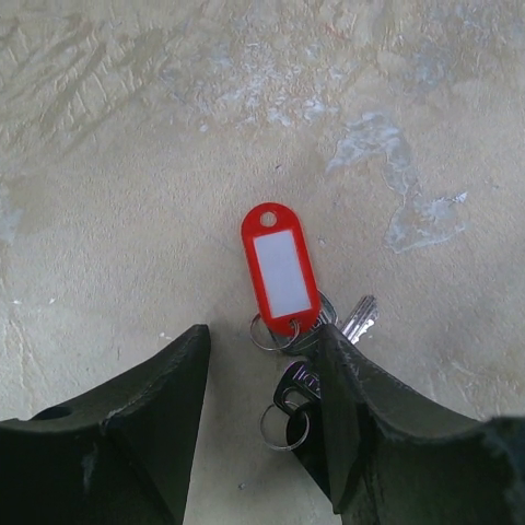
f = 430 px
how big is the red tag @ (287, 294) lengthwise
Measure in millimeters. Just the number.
44
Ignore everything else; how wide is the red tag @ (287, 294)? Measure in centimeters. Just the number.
2.2
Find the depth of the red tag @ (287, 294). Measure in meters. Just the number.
0.153
